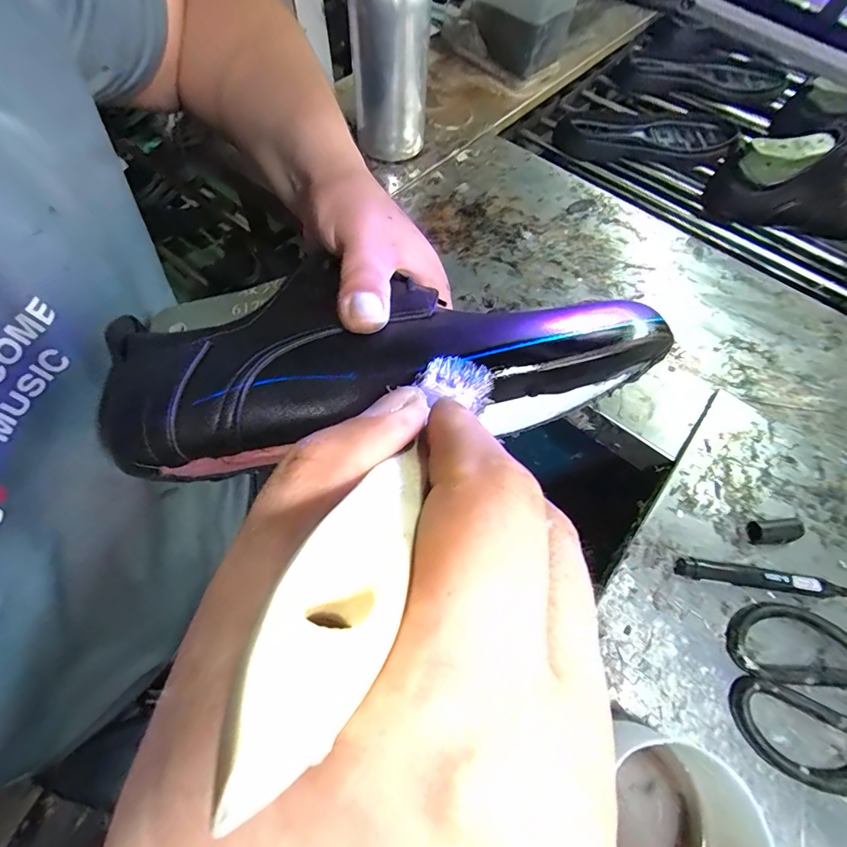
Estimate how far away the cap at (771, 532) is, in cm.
34.1
